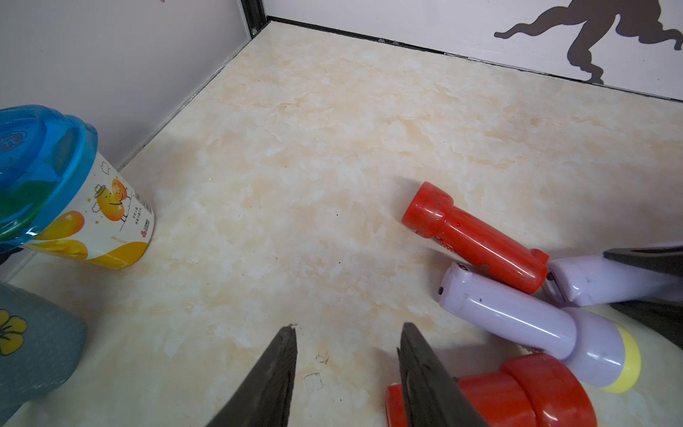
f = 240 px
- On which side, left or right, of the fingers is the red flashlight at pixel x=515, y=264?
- Right.
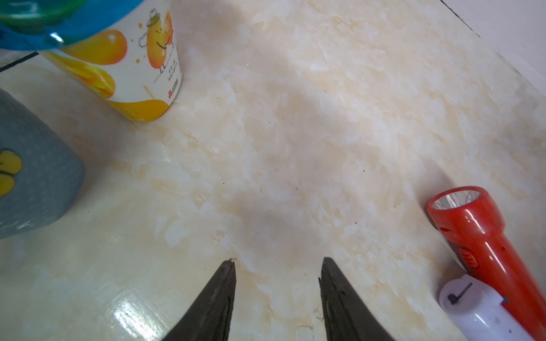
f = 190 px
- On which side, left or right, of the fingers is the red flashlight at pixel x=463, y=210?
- Right.
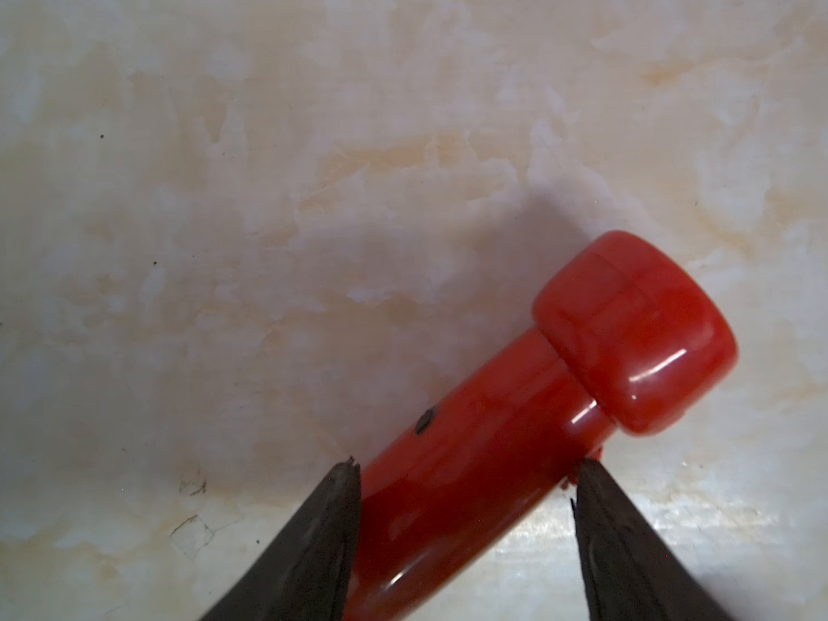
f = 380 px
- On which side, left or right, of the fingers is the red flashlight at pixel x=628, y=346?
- Right.
